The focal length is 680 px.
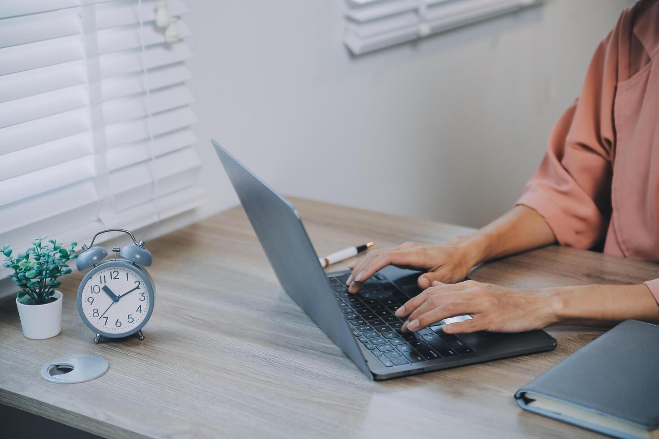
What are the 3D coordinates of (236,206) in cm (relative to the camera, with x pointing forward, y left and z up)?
(151, 21, 3)

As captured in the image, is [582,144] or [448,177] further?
[448,177]

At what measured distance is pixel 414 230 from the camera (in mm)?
1367

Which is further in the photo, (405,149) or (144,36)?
(405,149)

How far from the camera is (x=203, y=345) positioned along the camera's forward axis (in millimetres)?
929

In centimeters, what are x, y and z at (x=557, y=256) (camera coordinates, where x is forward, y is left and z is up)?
(127, -42, -7)

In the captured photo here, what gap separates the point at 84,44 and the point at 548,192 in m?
0.91

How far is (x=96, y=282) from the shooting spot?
3.00ft

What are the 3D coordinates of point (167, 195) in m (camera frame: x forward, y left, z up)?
(1.34, 0.32, 0.05)

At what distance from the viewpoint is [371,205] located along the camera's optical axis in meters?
1.98

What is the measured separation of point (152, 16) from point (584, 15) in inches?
79.9

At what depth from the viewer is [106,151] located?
120cm

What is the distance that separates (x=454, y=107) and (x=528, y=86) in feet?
1.59

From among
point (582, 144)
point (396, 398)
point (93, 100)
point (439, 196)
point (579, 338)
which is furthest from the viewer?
point (439, 196)

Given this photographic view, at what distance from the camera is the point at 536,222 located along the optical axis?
132 cm

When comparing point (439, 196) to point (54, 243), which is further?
point (439, 196)

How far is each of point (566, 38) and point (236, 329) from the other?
2140mm

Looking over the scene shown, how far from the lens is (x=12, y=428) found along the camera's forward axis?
108cm

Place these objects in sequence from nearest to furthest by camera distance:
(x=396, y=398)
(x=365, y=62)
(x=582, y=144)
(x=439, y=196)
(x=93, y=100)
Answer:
1. (x=396, y=398)
2. (x=93, y=100)
3. (x=582, y=144)
4. (x=365, y=62)
5. (x=439, y=196)

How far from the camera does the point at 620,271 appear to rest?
1193 mm

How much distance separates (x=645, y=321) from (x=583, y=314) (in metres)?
0.11

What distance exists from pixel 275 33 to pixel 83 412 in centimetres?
99

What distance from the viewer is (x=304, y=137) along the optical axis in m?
1.68
